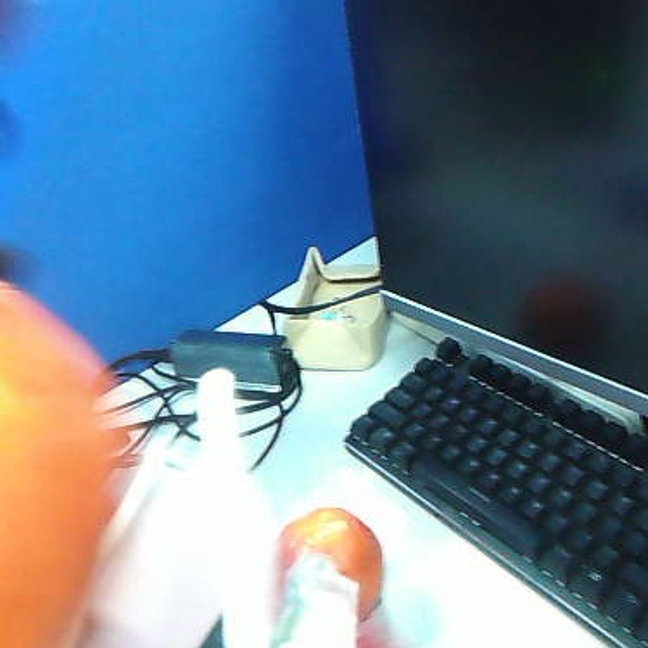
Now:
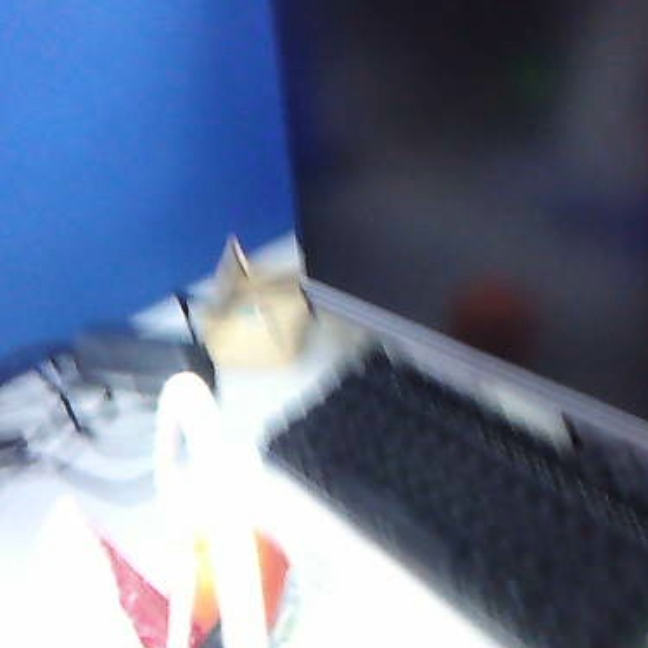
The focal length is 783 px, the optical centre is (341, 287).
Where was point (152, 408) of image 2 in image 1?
[246, 410]
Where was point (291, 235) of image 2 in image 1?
[370, 242]
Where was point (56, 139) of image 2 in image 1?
[150, 165]
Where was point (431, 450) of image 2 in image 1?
[511, 448]
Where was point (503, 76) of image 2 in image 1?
[569, 102]
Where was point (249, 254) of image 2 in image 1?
[329, 264]
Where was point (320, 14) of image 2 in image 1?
[393, 49]
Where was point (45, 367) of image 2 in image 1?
[148, 375]
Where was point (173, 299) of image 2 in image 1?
[260, 309]
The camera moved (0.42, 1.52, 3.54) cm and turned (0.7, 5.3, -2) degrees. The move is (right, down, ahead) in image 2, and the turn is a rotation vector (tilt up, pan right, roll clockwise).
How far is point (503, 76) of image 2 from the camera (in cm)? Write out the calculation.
Match in image 1: (569, 102)
Lens distortion: small
Without the rotation = (569, 102) rotated by (-0.7, -5.3, 2) degrees = (498, 123)
Parallax in y = 123 − 76 = 47 px
Pixels from centre = 123 − 287 = -164 px
Depth = (focal length × move down − pixels from centre × move ahead) / parallax = (783 × 1.52 − (-164) × 3.54) / 47 = (1190.16 − (-580.56)) / 47 = 1770.72 / 47 = 37.7 cm
